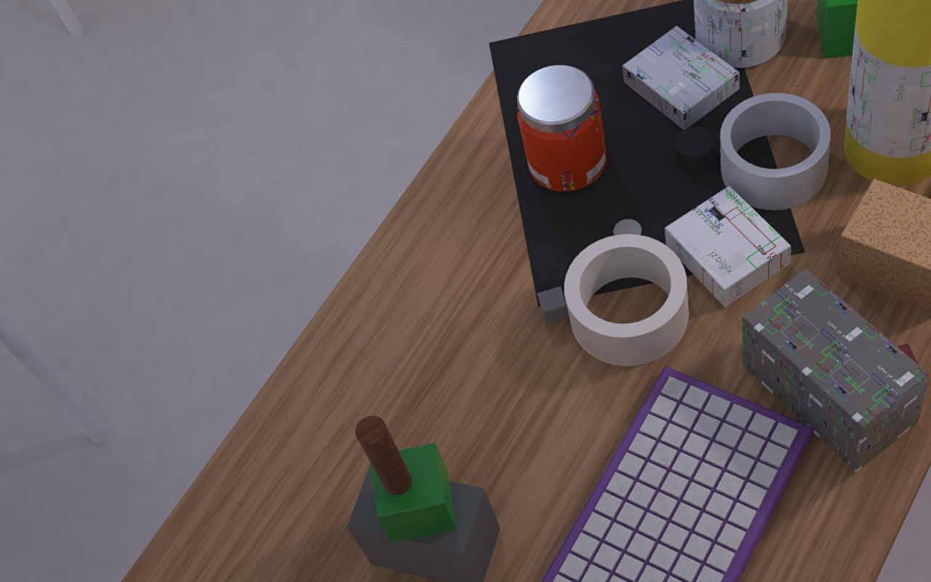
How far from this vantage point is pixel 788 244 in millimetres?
1124

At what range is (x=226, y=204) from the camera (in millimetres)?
2517

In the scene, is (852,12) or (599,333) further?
(852,12)

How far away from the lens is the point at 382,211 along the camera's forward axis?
2.442 metres

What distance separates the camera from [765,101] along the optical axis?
46.64 inches

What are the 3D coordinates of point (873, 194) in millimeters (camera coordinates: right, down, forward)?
(336, -79, 1099)

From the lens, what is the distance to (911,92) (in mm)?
1068

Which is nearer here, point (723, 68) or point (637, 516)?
point (637, 516)

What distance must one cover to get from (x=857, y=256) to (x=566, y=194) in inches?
10.71

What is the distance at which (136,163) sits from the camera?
2.613m

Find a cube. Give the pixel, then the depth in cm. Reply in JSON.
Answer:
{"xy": [420, 500], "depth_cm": 94.9}

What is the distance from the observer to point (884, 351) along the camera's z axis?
1001 mm

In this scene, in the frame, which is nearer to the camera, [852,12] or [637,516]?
[637,516]

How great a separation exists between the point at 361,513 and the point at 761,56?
582 mm

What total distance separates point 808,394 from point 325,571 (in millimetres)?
405

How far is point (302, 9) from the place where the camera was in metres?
2.761

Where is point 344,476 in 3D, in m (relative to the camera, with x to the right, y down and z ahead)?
(-0.101, 0.154, 1.114)

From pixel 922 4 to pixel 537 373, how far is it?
42.1 centimetres
